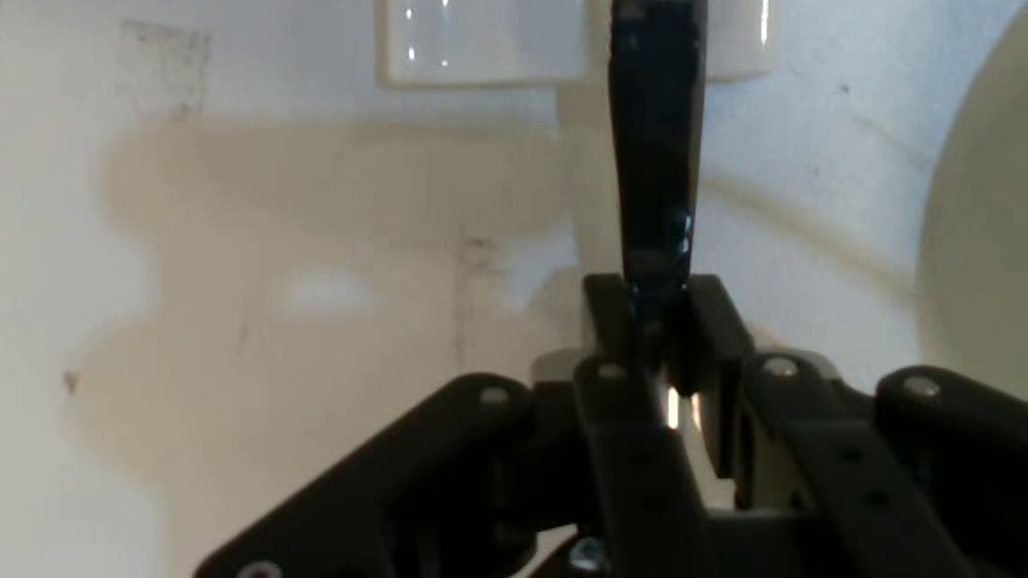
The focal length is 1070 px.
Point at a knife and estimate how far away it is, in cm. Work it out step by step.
Pixel: (660, 79)
Opposite edges: (610, 40), (706, 44)
Apparent size = √((706 - 610)² + (44 - 40)²) = 96 px
Real size ≈ 1.4 cm
Depth = focal length · real size / apparent size = 1070 · 1.4 / 96 = 15.6 cm
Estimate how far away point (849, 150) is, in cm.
21.3
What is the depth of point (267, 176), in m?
0.224
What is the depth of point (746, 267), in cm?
21.7
